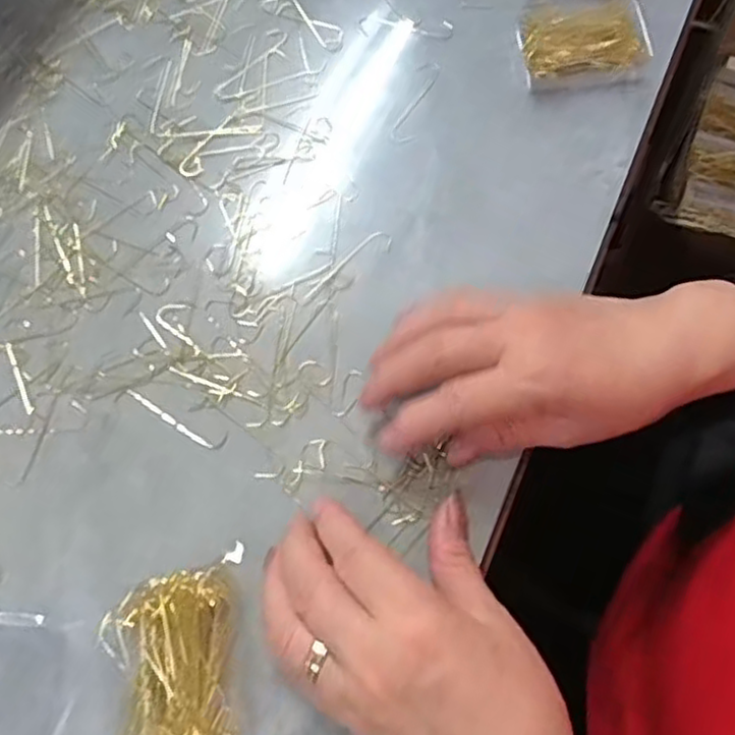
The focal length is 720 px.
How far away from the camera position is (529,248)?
38.8 centimetres

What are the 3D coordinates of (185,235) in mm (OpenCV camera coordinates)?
(-102, -78, 414)

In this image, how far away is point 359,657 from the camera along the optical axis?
11.33 inches

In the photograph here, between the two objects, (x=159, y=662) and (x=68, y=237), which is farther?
(x=68, y=237)

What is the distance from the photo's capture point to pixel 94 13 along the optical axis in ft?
1.56

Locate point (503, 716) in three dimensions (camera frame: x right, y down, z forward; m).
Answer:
(0.052, 0.124, 0.280)

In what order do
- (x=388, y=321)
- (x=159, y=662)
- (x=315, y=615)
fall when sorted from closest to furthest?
(x=315, y=615), (x=159, y=662), (x=388, y=321)

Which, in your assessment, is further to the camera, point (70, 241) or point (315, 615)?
point (70, 241)

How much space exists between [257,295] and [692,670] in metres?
0.27

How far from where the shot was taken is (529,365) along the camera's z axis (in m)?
0.31

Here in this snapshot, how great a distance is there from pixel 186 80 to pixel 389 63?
130 millimetres

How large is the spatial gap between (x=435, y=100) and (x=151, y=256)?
0.19 meters

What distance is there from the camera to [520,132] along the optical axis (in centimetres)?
40.8

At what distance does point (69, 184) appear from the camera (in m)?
0.43

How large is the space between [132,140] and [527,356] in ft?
0.93

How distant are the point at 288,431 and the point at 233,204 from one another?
5.48 inches

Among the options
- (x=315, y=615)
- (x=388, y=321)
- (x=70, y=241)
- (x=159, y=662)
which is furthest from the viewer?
(x=70, y=241)

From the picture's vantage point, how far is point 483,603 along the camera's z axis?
312 millimetres

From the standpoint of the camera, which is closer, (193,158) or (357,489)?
(357,489)

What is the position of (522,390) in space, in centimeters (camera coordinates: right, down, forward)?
(6.7, 0.8, 30.5)

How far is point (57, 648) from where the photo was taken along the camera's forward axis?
35.6cm

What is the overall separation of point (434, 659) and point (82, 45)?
16.83 inches

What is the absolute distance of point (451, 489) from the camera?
0.35m
